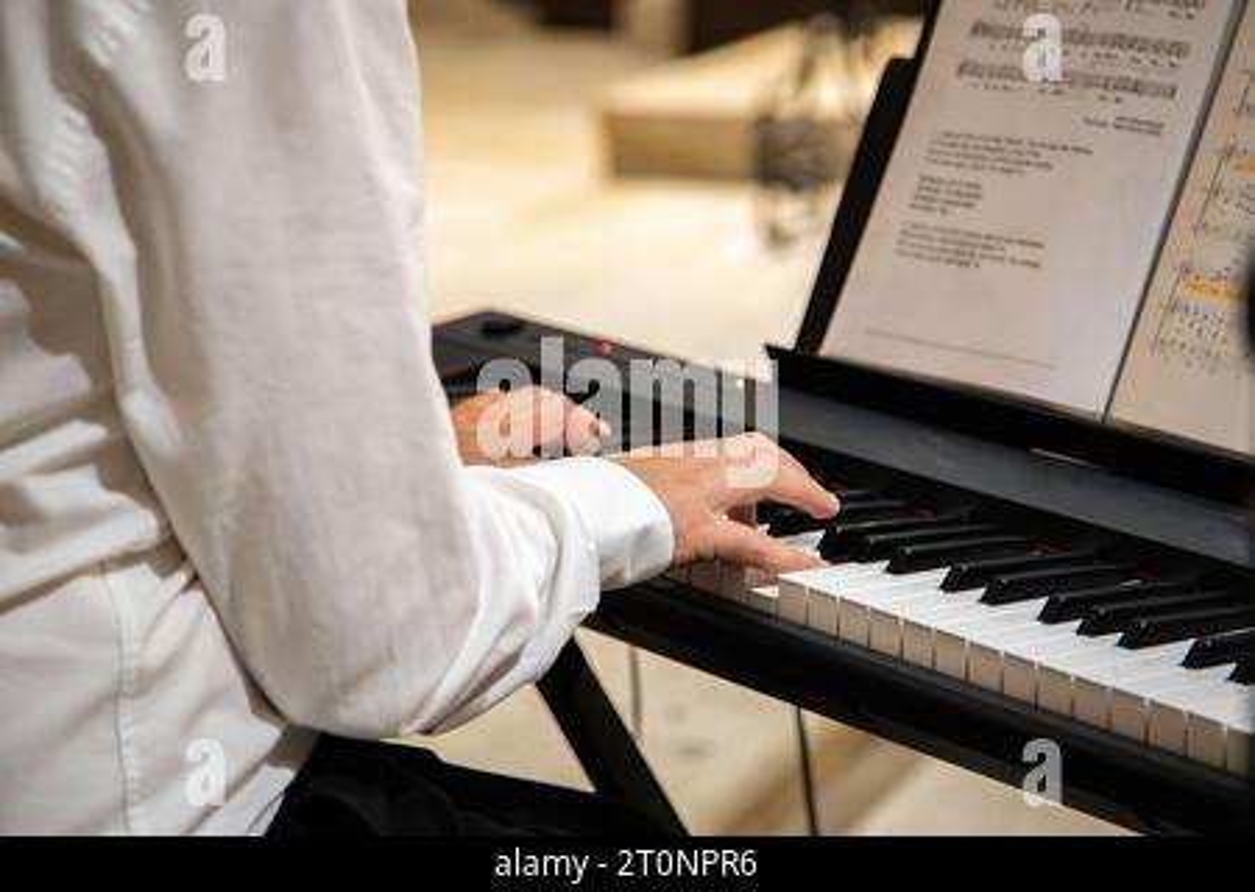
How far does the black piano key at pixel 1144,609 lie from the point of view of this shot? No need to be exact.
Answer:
173 cm or so.
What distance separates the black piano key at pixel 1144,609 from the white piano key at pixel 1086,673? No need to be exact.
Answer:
Close to 10 cm.
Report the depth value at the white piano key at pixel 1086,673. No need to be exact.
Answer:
The camera is 164 cm from the white piano key at pixel 1086,673.
